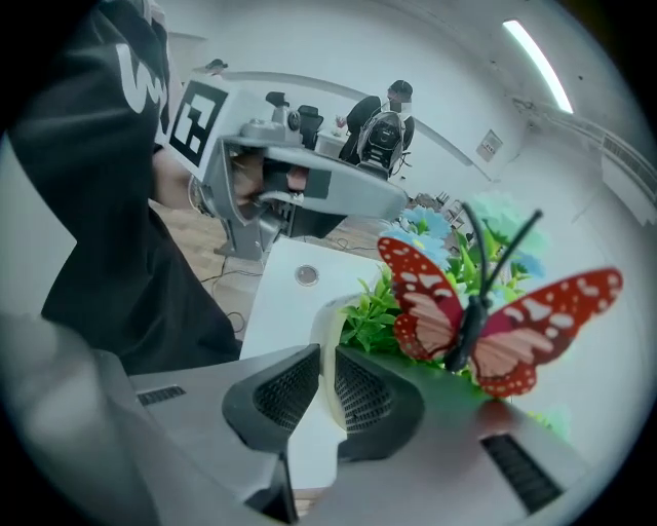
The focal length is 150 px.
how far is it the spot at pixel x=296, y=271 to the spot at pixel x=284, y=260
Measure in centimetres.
Around 4.9 centimeters, point to point.
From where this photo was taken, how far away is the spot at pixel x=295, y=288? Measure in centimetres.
It's 41.6 centimeters away.
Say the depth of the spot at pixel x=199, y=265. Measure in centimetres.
Roughly 121.8 centimeters from the viewpoint.
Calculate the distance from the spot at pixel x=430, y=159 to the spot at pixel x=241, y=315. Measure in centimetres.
I'd say 381.1 centimeters.
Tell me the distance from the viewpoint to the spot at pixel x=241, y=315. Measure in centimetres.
114.7 centimeters, roughly.
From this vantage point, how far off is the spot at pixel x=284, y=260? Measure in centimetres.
That's 44.5 centimeters.
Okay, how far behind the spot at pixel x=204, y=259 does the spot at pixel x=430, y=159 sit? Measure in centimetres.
by 105.8 centimeters
